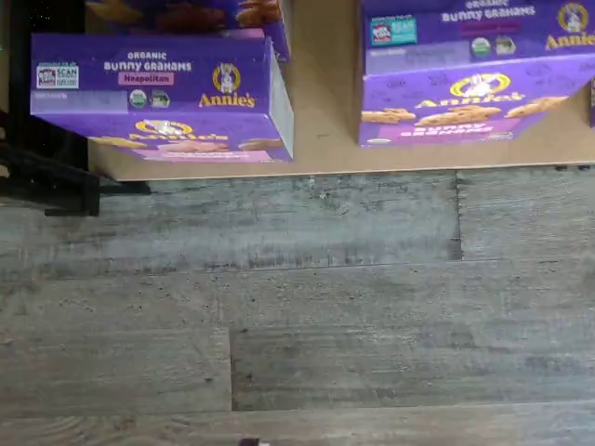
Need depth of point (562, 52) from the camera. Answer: Roughly 0.305 metres.
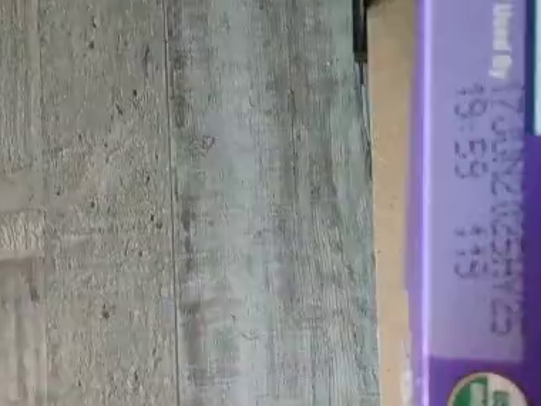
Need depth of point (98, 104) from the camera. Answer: Roughly 0.391 metres.
